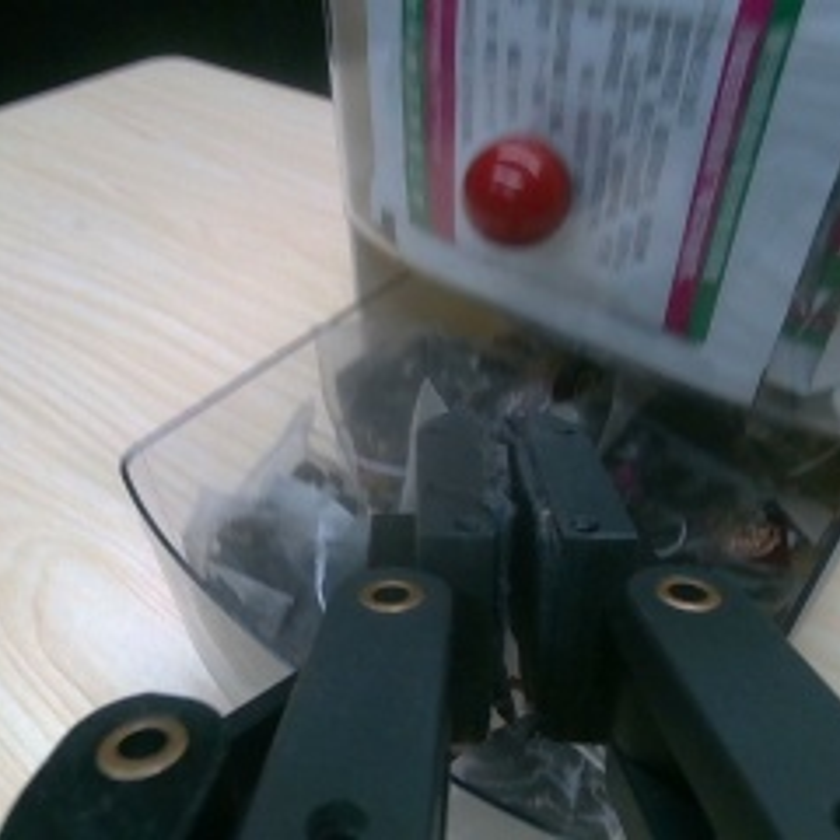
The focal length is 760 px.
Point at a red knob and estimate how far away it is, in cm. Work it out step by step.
Pixel: (519, 190)
Endpoints: (478, 230), (555, 153)
Size in the image = sqrt((555 - 478)^2 + (230 - 153)^2) = 109 px
Physical size ≈ 1.6 cm
Distance from the camera = focal length * physical size / size in the image = 760 * 1.6 / 109 = 11.2 cm
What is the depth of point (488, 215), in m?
0.117
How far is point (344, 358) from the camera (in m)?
0.192
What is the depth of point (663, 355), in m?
0.130
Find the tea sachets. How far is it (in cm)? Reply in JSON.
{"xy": [285, 526], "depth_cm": 15.5}
